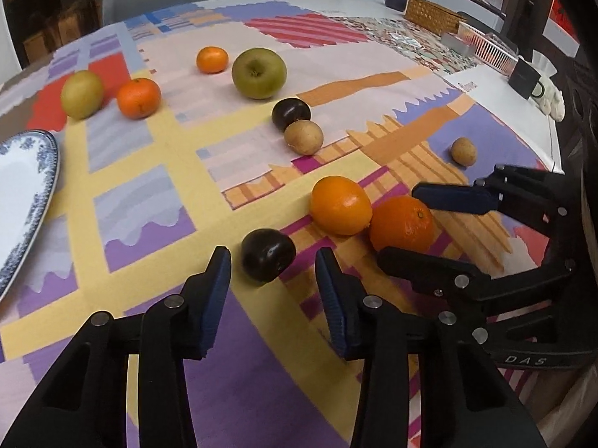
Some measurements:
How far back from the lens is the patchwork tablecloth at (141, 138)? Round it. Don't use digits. Eight inches
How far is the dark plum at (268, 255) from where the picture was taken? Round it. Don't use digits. Five inches
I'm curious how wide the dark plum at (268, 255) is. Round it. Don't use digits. One inch
